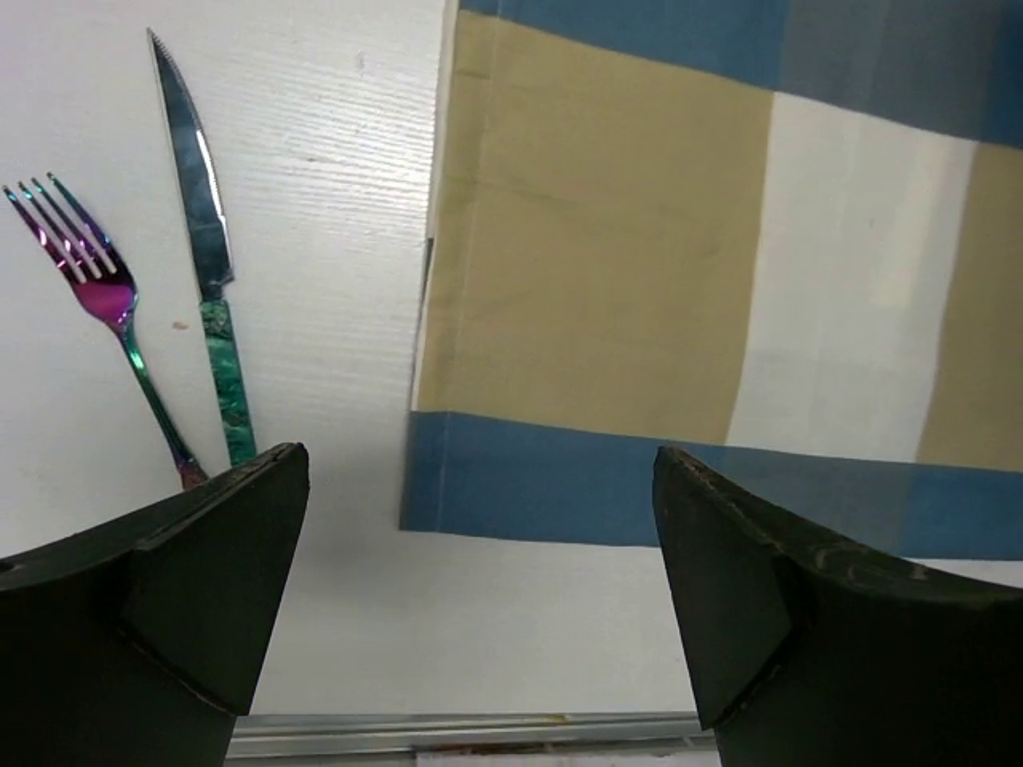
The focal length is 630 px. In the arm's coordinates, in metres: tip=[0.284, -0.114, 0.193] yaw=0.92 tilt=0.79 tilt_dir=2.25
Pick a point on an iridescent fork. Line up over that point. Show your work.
Iridescent fork: at (98, 275)
Going straight down, the gripper lands at: (408, 378)
Gap right in the picture ~ -0.142 m
Gap up in the picture ~ 0.051 m
Picture right, in the arm's axes = (cos(yaw), sin(yaw)) = (cos(0.92), sin(0.92)) = (0.606, 0.796)
Picture up, in the arm's axes = (-sin(yaw), cos(yaw)) = (-0.796, 0.606)
Move = gap right * picture right + gap up * picture up = -0.142 * (0.606, 0.796) + 0.051 * (-0.796, 0.606) = (-0.127, -0.082) m
New position = tip + move = (0.284, -0.114) + (-0.127, -0.082) = (0.157, -0.196) m
Distance to move = sqrt((-0.127)**2 + (-0.082)**2) = 0.151 m
Lined up before the move (within 0.02 m)? 0.151 >= 0.02, so no
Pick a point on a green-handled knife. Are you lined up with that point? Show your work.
Green-handled knife: at (200, 195)
Going straight down, the gripper lands at: (408, 378)
Gap right in the picture ~ -0.096 m
Gap up in the picture ~ 0.089 m
Picture right, in the arm's axes = (cos(yaw), sin(yaw)) = (cos(0.92), sin(0.92)) = (0.606, 0.796)
Picture up, in the arm's axes = (-sin(yaw), cos(yaw)) = (-0.796, 0.606)
Move = gap right * picture right + gap up * picture up = -0.096 * (0.606, 0.796) + 0.089 * (-0.796, 0.606) = (-0.129, -0.022) m
New position = tip + move = (0.284, -0.114) + (-0.129, -0.022) = (0.155, -0.136) m
Distance to move = sqrt((-0.129)**2 + (-0.022)**2) = 0.131 m
Lined up (within 0.02 m)? 0.131 >= 0.02, so no
